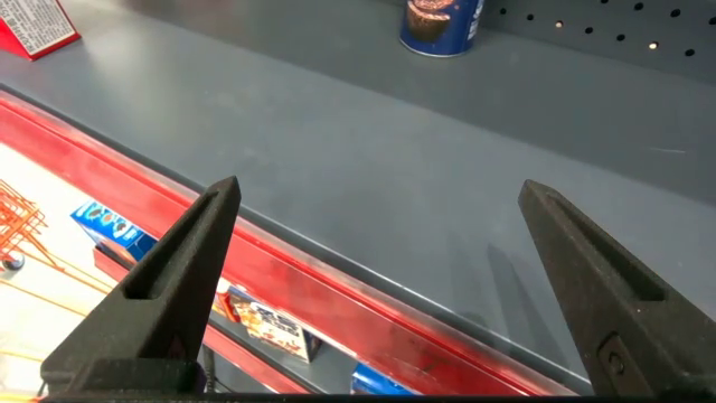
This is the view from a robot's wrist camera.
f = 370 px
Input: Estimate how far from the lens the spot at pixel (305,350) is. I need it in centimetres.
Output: 50.6 centimetres
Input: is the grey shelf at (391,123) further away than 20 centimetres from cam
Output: Yep
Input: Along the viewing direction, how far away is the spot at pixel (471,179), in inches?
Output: 9.6 inches
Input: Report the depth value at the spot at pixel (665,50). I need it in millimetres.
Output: 301 millimetres
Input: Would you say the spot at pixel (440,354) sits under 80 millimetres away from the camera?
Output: Nope
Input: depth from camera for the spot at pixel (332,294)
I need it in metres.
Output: 0.195 metres
